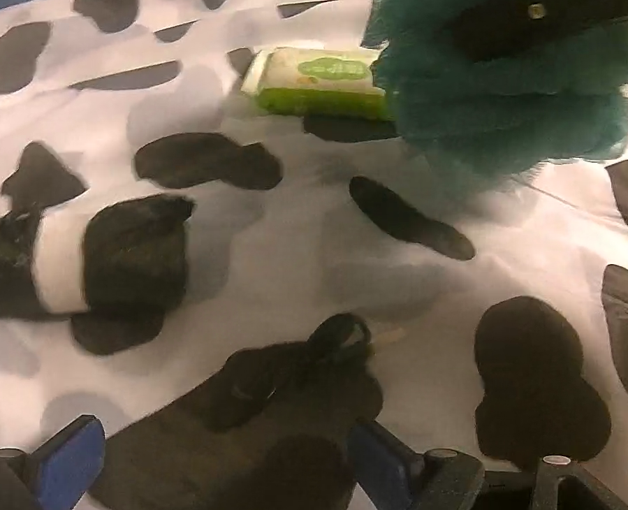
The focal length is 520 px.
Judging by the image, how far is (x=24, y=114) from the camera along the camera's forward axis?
10.09 inches

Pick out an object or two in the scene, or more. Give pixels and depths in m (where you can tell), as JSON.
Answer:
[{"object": "green wipes pack", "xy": [316, 79], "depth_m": 0.287}, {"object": "cord", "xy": [318, 344]}, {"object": "rolled black-and-white sock", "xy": [85, 261], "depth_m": 0.178}]

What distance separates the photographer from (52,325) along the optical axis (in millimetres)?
187

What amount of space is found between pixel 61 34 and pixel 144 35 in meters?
0.07

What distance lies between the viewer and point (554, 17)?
121 mm

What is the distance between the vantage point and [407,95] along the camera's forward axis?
195 mm

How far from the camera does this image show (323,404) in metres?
0.18

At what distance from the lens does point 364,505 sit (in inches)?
5.84

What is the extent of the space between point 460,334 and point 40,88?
0.30 meters

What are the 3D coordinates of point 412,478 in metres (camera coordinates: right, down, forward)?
(0.022, 0.046, 0.101)

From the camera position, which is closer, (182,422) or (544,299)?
(182,422)

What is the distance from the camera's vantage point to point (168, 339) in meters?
0.19

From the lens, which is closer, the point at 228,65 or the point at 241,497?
the point at 241,497

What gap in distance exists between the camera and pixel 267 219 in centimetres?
23.2

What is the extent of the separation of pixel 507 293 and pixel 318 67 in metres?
0.17

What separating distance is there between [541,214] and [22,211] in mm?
241

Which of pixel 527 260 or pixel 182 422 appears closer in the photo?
pixel 182 422

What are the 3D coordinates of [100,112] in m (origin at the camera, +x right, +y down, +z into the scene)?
(-0.117, -0.084, 0.270)
